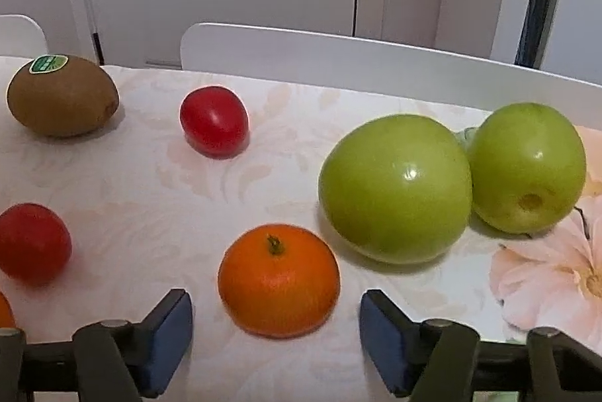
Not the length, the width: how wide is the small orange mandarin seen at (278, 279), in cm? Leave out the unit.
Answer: 4
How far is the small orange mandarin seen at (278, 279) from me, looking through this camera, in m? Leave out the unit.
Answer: 0.14
